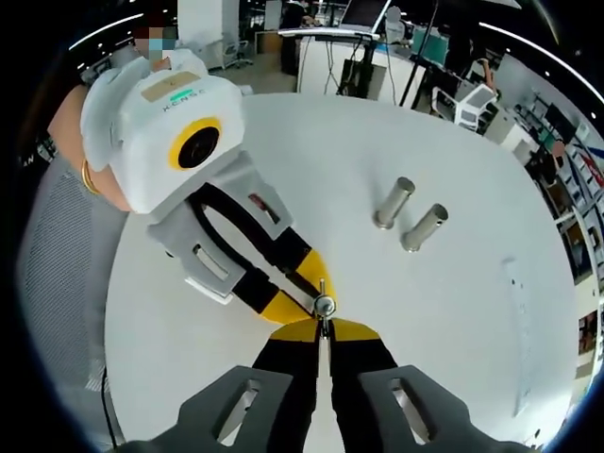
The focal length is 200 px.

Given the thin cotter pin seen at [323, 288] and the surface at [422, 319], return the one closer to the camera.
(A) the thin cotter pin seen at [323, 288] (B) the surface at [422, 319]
A
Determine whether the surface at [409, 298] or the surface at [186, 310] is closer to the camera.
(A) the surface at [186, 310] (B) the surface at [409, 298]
A
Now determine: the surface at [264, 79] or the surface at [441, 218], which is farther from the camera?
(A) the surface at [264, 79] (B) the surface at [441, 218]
A
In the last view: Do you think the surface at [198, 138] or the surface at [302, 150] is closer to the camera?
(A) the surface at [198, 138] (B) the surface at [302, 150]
A
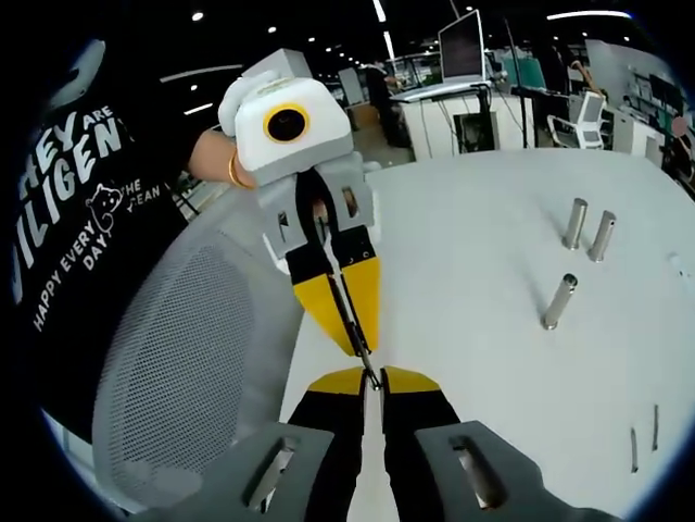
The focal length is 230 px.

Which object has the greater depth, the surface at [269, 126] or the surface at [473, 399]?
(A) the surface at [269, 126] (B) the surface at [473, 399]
B
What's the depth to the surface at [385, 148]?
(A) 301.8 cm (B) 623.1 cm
A
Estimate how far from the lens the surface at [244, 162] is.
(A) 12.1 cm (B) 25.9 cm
A
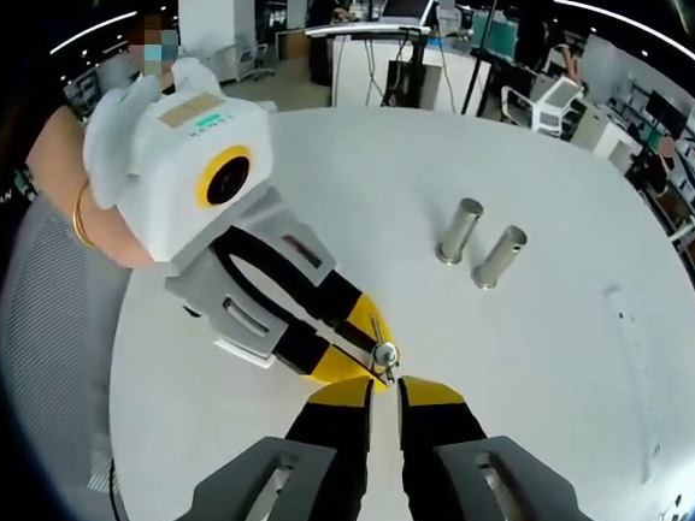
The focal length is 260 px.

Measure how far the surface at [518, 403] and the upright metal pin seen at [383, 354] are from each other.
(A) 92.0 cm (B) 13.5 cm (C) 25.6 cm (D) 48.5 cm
B
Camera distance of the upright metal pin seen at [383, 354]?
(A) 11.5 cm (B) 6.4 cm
A
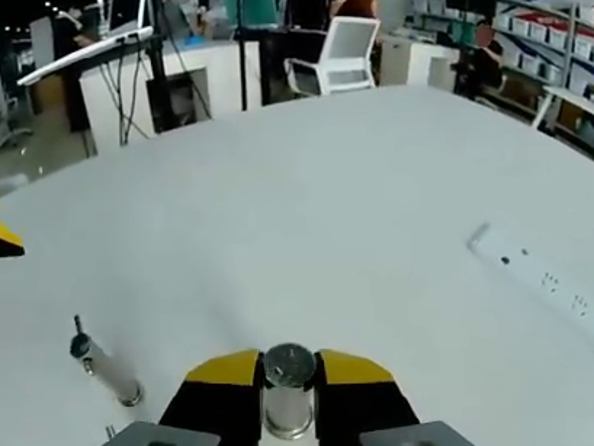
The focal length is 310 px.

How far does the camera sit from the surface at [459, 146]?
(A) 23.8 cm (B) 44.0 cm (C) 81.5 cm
B
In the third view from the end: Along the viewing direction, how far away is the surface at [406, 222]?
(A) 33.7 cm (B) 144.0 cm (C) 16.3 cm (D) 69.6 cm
A
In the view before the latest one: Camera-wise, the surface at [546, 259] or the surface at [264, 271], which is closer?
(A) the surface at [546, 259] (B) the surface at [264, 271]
B
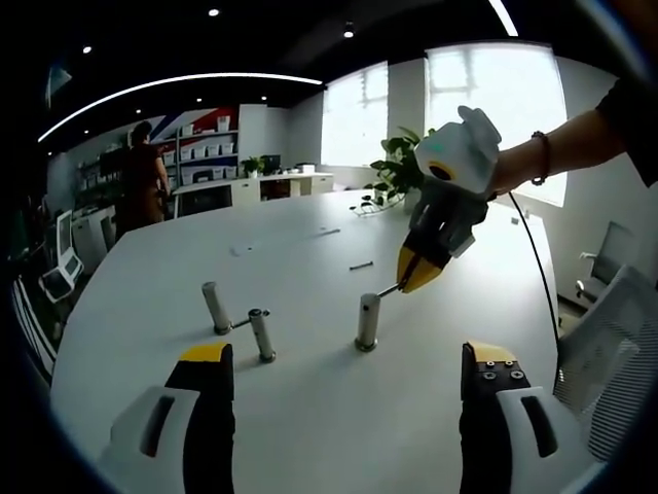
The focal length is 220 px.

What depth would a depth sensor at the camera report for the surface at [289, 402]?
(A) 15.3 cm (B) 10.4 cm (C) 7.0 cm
A
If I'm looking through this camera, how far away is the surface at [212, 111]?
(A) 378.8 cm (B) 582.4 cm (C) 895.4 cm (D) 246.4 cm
A
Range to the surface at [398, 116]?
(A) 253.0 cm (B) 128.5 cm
A
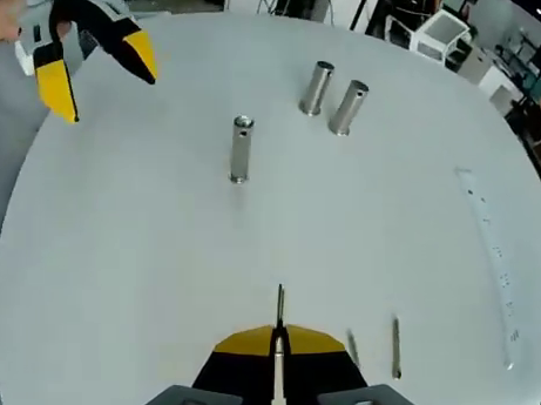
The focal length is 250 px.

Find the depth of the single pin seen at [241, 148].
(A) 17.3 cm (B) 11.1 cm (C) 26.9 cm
A
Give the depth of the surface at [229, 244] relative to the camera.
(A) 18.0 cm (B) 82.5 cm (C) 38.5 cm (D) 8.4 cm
A
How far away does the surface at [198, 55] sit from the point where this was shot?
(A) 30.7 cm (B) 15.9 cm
A
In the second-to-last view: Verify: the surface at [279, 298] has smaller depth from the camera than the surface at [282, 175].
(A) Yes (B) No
A
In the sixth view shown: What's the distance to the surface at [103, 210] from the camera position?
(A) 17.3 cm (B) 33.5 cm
A
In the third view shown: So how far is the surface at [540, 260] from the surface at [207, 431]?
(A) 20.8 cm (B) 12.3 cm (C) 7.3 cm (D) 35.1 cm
D
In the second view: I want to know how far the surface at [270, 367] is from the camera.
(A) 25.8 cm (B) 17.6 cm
A
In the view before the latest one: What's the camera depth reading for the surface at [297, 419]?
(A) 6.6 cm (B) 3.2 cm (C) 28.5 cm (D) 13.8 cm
D
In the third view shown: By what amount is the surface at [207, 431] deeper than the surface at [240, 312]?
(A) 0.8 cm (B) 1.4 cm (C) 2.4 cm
C
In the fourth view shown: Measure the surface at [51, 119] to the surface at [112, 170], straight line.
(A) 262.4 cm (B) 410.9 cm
B
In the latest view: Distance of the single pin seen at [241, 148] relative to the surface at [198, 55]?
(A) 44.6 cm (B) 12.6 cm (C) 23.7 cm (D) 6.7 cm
C
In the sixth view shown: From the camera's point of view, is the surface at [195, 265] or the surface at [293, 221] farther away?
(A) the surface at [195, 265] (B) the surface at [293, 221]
B
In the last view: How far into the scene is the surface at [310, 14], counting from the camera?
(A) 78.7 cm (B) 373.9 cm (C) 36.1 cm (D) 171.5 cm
D
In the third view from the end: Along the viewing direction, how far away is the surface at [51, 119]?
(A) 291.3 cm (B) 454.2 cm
A
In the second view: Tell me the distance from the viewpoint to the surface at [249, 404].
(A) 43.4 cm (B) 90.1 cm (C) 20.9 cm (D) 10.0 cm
C
